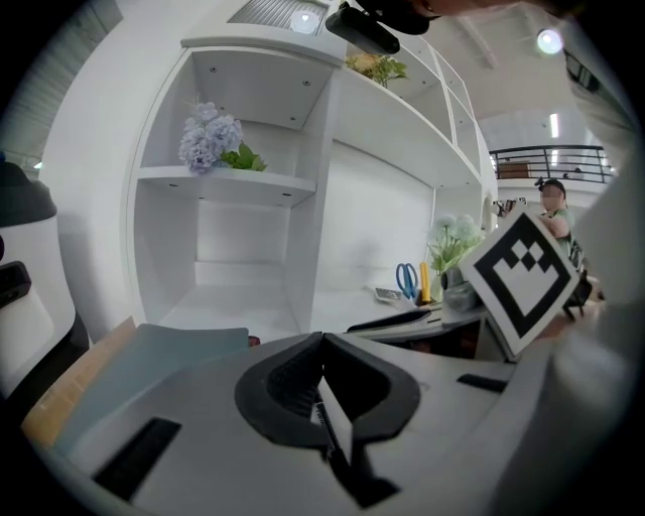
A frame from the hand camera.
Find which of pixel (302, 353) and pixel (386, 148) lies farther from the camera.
Looks like pixel (386, 148).
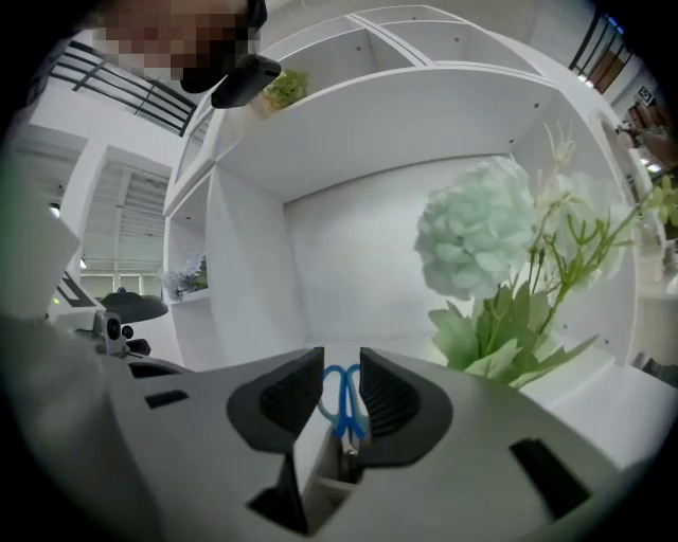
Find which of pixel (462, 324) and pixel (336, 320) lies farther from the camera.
Looks like pixel (336, 320).
